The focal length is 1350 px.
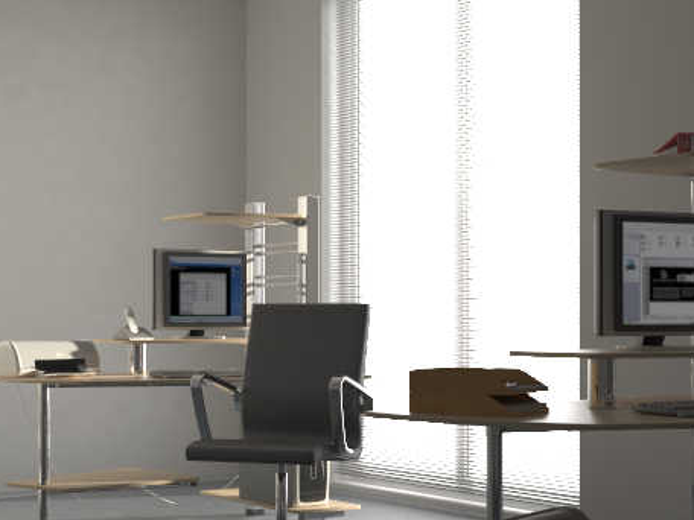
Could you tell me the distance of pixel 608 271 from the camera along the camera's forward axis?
158 inches

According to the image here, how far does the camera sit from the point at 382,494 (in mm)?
7227

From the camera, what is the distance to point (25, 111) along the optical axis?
24.7 feet

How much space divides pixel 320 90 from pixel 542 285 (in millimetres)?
2071

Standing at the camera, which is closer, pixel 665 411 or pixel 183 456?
pixel 665 411

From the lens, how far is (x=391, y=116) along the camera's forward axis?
734cm

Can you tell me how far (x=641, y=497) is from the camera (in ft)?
19.0

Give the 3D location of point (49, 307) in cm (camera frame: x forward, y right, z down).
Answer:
(758, -167, 27)

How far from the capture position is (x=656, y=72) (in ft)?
19.0

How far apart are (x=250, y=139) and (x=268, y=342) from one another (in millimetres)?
3294

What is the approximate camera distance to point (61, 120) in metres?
7.67

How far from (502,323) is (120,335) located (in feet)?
6.09

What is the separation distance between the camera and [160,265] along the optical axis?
621 centimetres

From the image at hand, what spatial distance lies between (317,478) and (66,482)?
111 centimetres

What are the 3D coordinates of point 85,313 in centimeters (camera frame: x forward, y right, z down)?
(771, -149, 31)

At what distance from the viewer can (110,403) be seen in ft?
25.5

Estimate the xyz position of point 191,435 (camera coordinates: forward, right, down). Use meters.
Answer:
(8.09, -0.94, 1.06)

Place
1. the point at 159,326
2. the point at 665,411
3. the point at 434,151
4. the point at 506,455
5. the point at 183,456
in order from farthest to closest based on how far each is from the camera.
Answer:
1. the point at 183,456
2. the point at 434,151
3. the point at 506,455
4. the point at 159,326
5. the point at 665,411

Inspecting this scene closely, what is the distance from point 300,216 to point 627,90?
1.59m

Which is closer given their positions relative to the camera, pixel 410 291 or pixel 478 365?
pixel 478 365

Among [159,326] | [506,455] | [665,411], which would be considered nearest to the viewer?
[665,411]

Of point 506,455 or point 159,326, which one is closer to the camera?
point 159,326

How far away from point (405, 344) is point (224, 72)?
2.22 m
